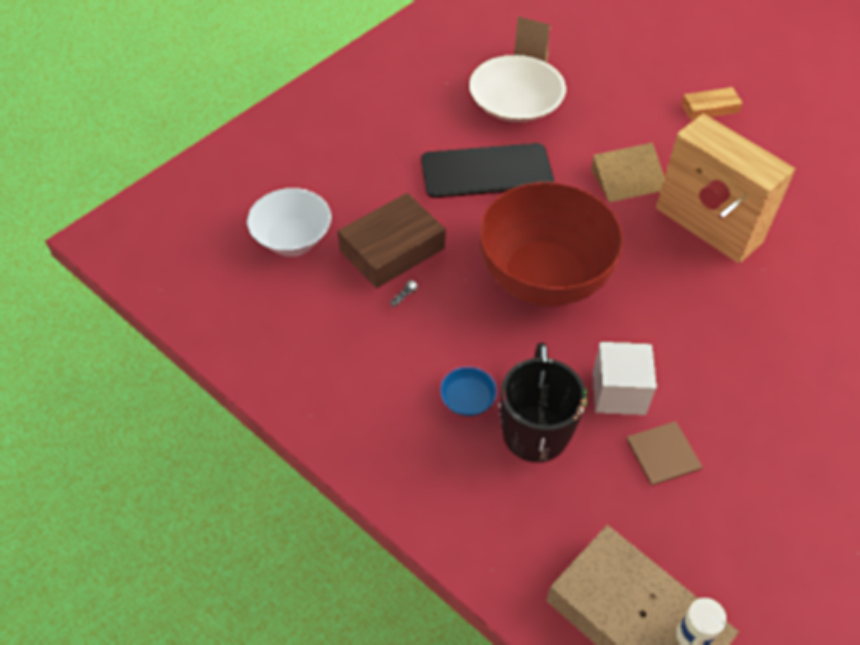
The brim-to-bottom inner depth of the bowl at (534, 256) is 6 cm.
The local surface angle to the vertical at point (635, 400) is 0 deg.
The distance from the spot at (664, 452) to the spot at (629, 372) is 8 cm.
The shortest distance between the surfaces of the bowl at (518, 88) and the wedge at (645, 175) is 8 cm.
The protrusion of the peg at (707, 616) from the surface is 4 cm.
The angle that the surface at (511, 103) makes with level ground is 0 deg.
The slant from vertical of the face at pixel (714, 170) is 1 deg.
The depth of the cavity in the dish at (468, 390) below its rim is 1 cm.
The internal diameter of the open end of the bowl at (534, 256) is 14 cm.
